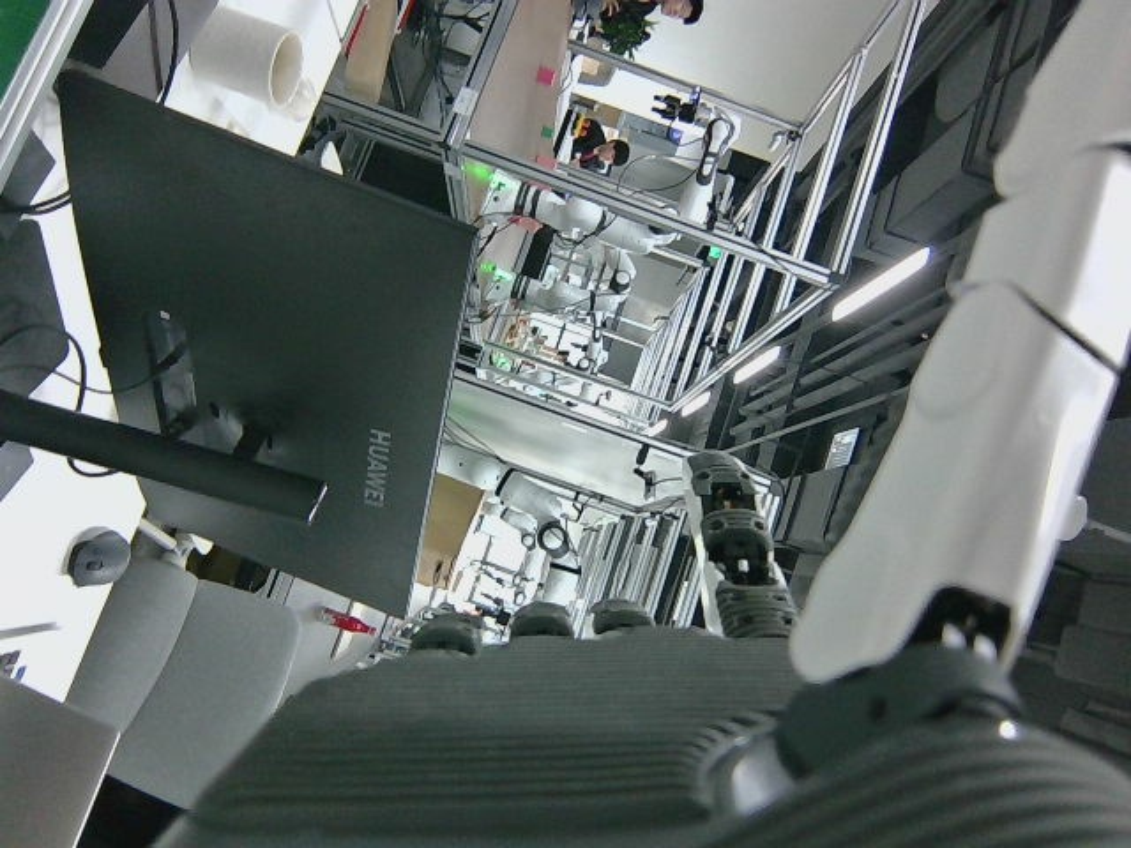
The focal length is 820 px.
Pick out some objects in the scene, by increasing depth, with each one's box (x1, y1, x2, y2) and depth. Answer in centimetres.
black computer monitor: [58, 74, 475, 611]; 63.8 cm
silver laptop: [0, 675, 118, 848]; 75.4 cm
white paper roll: [189, 7, 304, 108]; 87.2 cm
black computer mouse: [67, 530, 131, 587]; 102.5 cm
gray office chair: [67, 558, 299, 809]; 173.7 cm

